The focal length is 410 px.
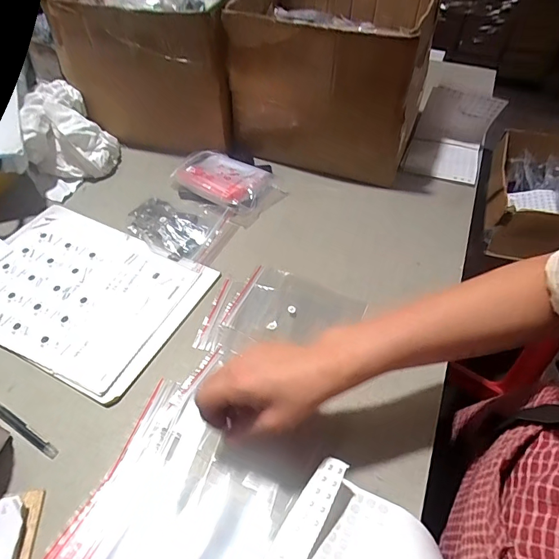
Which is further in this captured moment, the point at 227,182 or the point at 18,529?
the point at 227,182

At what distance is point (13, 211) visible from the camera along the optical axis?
0.672m

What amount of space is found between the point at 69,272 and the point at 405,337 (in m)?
0.474

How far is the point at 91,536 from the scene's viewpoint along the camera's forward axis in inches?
14.69

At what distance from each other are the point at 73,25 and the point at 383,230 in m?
0.625

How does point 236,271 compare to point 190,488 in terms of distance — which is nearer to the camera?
point 190,488

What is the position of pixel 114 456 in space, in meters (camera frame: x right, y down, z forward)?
(-0.170, 0.182, 0.425)

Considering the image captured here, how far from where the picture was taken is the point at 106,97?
2.564 ft

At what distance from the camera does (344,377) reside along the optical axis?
0.361 m

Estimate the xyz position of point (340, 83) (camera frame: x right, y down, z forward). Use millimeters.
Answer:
(98, -313, 661)

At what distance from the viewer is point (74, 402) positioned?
461 millimetres

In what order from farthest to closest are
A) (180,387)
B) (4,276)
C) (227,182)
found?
1. (227,182)
2. (4,276)
3. (180,387)

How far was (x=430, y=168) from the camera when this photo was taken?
29.95 inches

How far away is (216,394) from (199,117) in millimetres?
588

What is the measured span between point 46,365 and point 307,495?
13.25 inches

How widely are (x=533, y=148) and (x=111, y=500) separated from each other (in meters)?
1.147

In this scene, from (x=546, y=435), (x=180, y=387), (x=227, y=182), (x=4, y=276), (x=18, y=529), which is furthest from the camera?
(x=227, y=182)

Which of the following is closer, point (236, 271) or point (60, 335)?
point (60, 335)

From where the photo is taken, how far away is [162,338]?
52.0 centimetres

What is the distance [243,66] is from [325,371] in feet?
1.840

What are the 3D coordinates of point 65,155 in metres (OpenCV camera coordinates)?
(-0.380, -0.219, 0.732)

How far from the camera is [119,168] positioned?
0.782 meters

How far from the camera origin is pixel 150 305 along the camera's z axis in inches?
21.66
